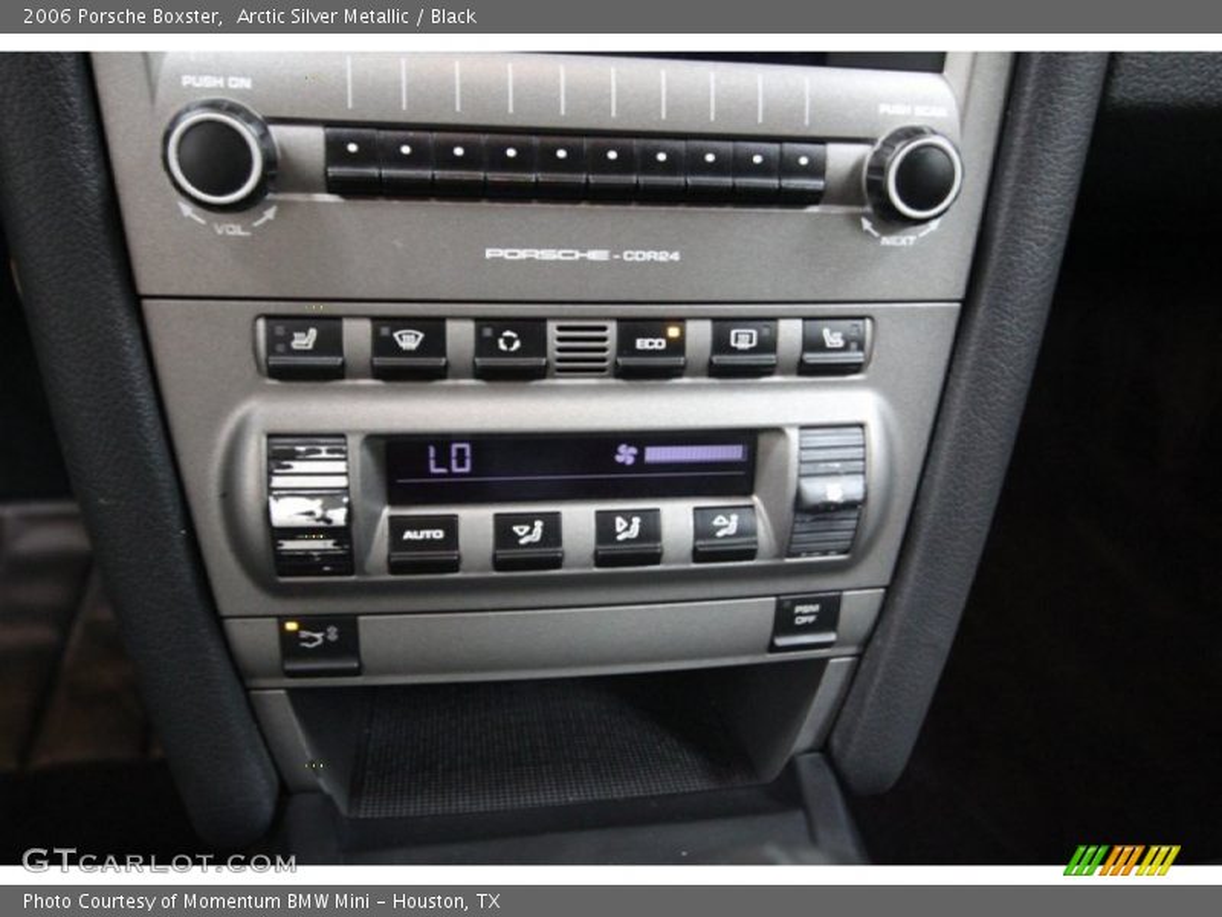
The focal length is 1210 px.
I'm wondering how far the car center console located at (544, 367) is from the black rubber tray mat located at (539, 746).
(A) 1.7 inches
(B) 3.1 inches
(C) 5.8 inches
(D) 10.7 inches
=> (C)
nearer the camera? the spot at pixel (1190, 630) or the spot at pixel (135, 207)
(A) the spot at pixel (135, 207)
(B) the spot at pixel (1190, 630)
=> (A)
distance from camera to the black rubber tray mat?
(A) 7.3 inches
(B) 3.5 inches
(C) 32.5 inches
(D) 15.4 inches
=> (D)
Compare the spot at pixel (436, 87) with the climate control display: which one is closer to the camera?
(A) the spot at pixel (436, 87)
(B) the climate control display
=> (A)
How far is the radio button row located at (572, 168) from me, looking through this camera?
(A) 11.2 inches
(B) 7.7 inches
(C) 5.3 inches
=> (A)
